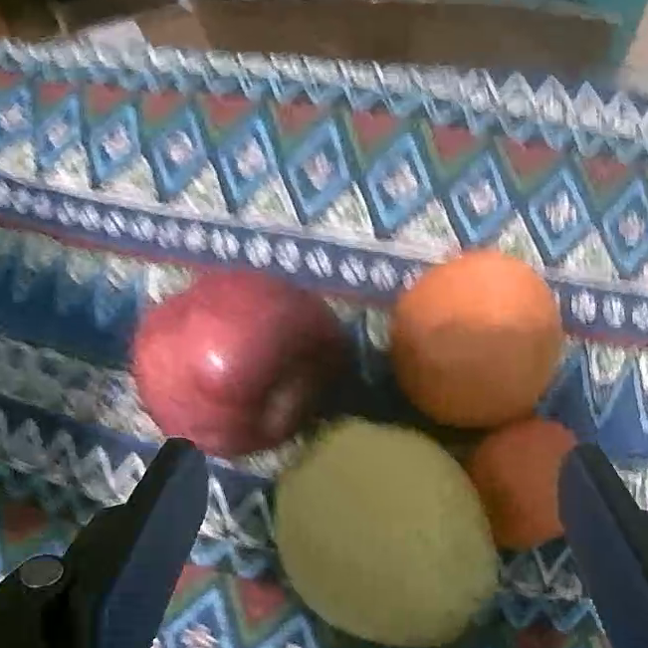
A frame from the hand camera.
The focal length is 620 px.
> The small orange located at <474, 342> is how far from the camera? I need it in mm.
200 millimeters
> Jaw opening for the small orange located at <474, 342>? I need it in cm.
5.8 centimeters
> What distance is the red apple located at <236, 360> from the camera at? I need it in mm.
186 millimeters
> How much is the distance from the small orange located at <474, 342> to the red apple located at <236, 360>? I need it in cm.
7.7 centimeters
